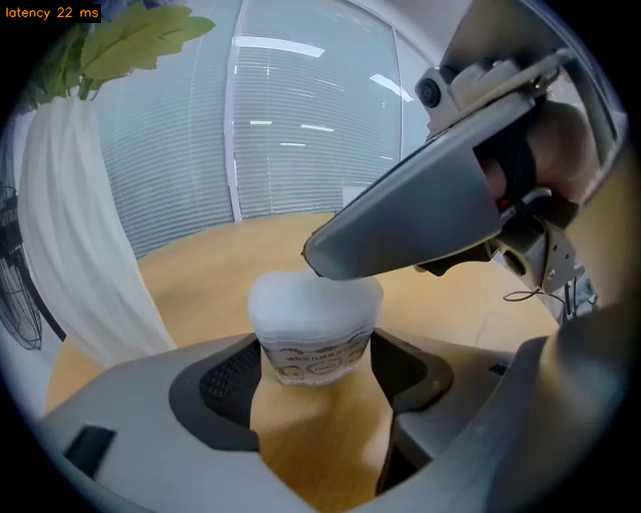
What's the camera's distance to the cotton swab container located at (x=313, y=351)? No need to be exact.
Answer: around 62 mm
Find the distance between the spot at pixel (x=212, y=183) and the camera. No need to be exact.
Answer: around 524 mm
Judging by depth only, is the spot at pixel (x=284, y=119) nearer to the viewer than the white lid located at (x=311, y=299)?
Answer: no
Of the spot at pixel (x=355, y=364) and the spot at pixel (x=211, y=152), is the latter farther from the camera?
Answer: yes
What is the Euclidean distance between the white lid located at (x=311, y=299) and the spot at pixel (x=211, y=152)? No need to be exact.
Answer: around 753 mm
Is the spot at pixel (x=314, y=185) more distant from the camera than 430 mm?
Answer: yes
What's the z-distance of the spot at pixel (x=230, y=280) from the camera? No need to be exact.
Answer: around 215 mm
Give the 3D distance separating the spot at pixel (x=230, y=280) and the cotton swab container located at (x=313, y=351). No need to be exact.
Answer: around 205 mm
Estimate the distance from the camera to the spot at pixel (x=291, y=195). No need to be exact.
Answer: around 727 mm
